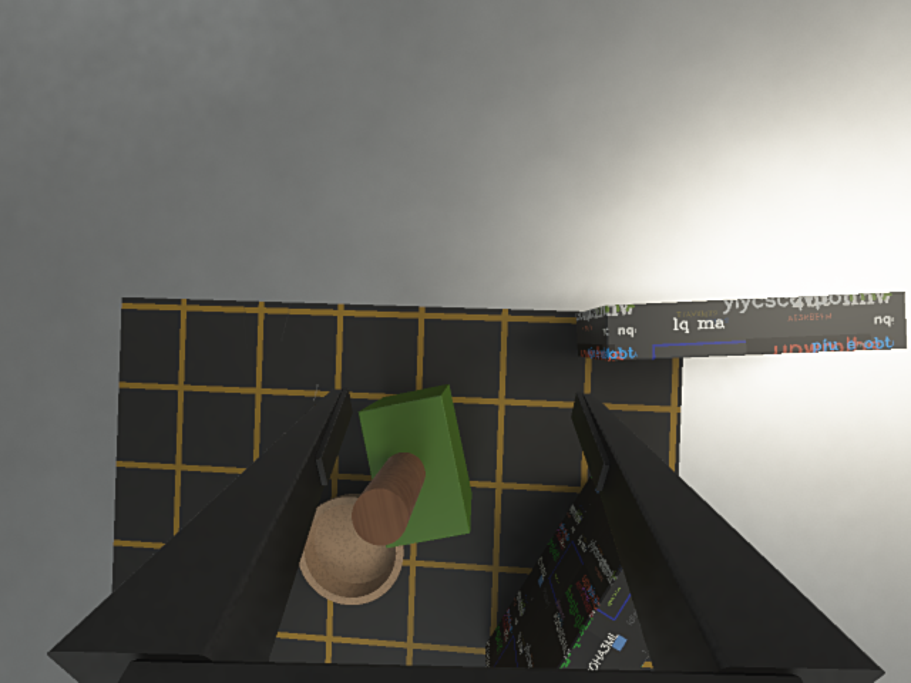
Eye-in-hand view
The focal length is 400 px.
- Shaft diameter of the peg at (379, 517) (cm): 2.3
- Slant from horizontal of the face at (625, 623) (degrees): 0
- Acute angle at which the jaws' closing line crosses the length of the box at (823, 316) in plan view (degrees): 3
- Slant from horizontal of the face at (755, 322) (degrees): 0
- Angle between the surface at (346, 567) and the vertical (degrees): 90
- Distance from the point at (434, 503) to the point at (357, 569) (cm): 10.5
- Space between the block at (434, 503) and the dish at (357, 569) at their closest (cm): 0.6
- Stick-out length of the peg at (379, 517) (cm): 5.4
